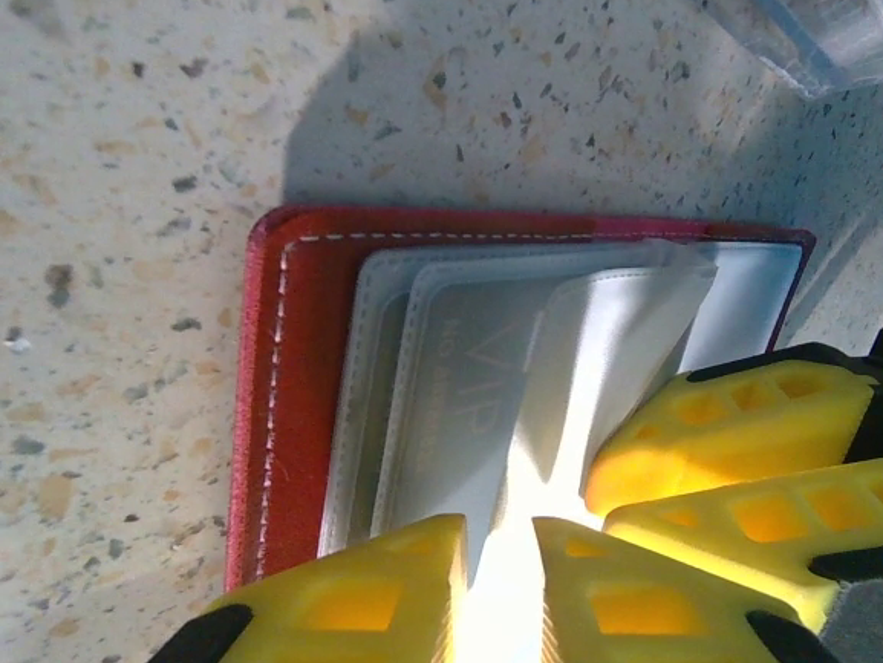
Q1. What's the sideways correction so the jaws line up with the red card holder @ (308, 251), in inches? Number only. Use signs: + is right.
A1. -0.9

